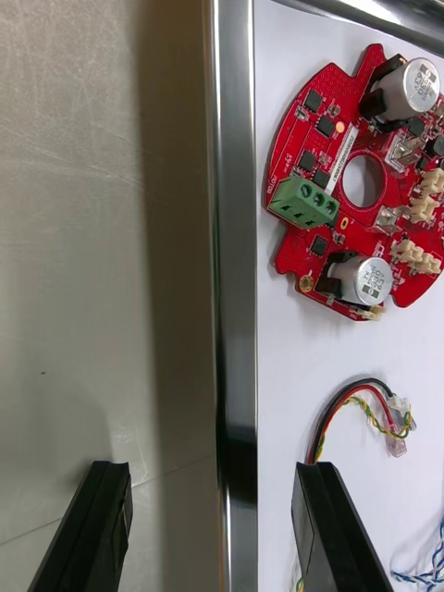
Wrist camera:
Distance (pixel [425, 416], the board at [319, 149]) - 15.3 centimetres
pixel [424, 397] camera distance - 18.7 centimetres
the board at [319, 149] depth (from camera) - 12.0 centimetres
pixel [334, 247] camera distance - 13.0 centimetres
